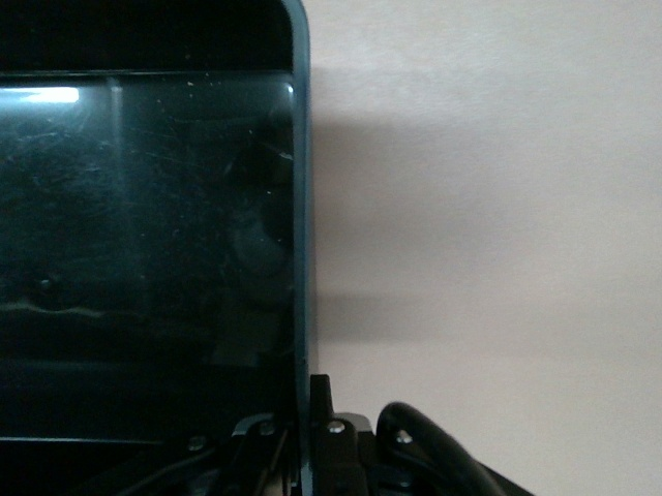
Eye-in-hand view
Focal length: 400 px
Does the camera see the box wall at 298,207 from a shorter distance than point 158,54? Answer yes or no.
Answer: Yes.
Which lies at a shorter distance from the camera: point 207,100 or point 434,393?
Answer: Point 207,100.
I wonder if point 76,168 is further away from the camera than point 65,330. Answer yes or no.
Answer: No.
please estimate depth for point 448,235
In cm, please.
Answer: Around 20.6cm.
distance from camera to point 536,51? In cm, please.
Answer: Around 17.8cm.
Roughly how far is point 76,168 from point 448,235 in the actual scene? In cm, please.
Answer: Around 18.5cm.
